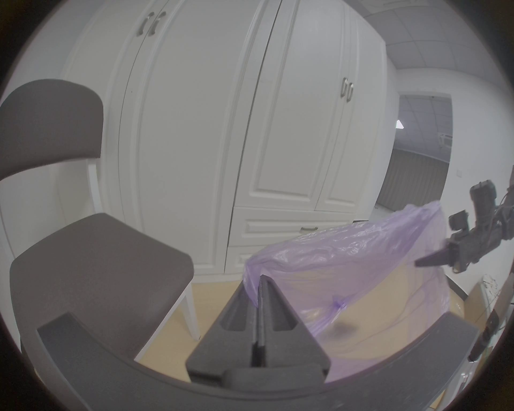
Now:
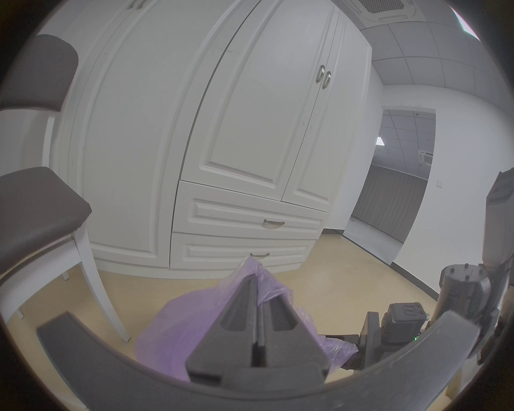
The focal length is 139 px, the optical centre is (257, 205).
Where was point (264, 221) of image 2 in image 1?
[301, 228]
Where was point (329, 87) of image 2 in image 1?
[352, 98]
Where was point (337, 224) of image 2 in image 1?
[361, 217]
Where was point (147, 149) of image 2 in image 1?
[204, 185]
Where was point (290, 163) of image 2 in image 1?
[322, 178]
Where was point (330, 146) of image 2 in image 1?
[355, 155]
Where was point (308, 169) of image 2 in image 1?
[337, 179]
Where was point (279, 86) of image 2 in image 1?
[310, 109]
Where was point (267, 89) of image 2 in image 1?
[300, 115]
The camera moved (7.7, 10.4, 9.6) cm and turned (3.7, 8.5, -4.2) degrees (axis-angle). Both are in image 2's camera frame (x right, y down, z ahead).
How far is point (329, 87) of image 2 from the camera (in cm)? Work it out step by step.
Match in image 1: (352, 98)
Lens distortion: too large to triangulate
Depth by eye ≈ 46.8 cm
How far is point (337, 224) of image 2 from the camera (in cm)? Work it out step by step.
Match in image 1: (361, 217)
Lens distortion: too large to triangulate
Depth by eye ≈ 193.8 cm
